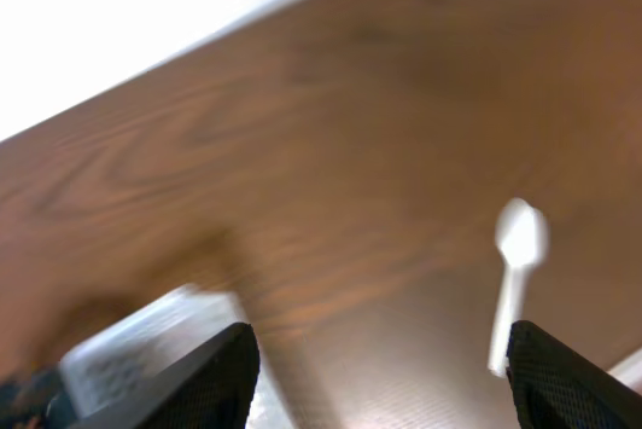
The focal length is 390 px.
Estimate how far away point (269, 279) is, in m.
0.41
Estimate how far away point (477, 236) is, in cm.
39.4
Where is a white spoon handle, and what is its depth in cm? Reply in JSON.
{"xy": [514, 284], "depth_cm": 38.4}
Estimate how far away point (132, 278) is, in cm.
42.8
